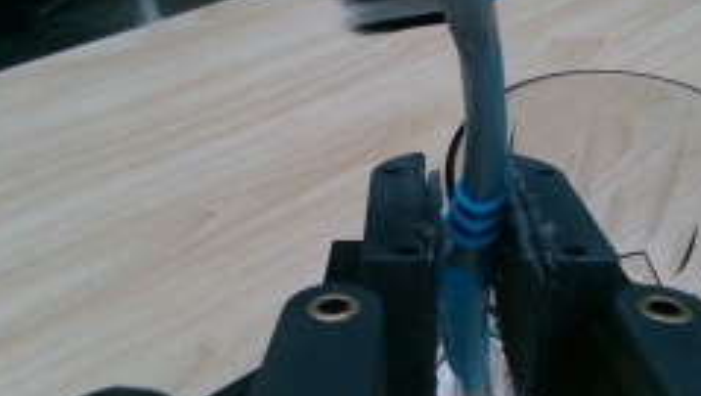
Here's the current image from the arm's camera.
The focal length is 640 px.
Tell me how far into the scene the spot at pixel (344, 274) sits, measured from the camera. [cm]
Somewhere near 8.7 cm.
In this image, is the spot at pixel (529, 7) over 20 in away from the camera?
No.
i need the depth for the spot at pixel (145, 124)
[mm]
About 325 mm.
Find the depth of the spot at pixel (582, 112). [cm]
I'd say 16.8 cm.
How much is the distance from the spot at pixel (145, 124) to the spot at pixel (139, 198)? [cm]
~5.3 cm
